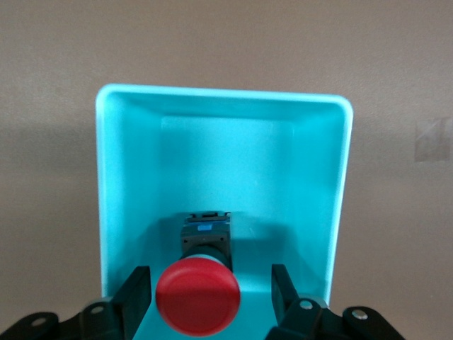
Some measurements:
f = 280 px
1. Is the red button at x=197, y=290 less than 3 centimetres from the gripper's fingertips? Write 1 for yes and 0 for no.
0
